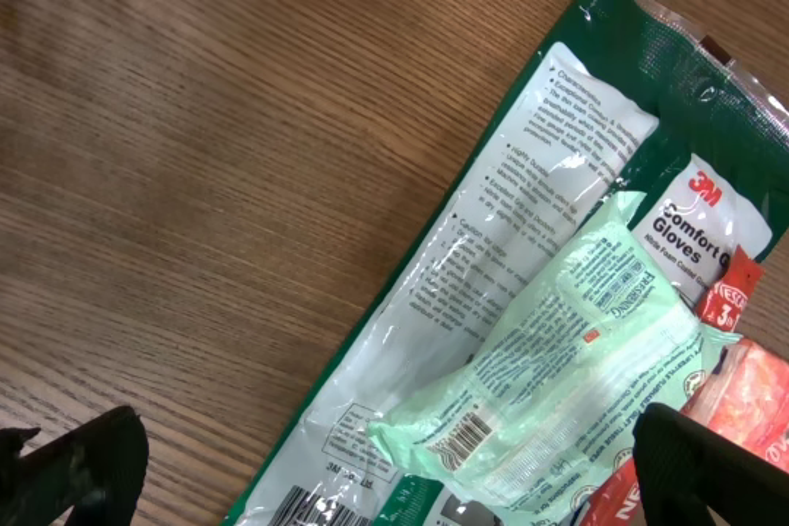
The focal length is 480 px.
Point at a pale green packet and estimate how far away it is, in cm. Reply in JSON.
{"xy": [513, 430], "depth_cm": 16.3}
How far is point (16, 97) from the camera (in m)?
0.17
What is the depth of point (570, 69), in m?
0.18
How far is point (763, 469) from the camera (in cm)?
7.0
